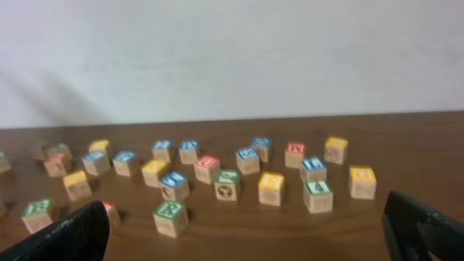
1. If the block near x=170, y=217 got shoved toward the cube near x=362, y=179, would it move to the right from the camera's view? Format: JSON
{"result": "yes"}
2. Swiping on a touchscreen showing this image from the block near x=170, y=217 straight over to the cube near x=362, y=179, would the swipe go left or right? Format: JSON
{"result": "right"}
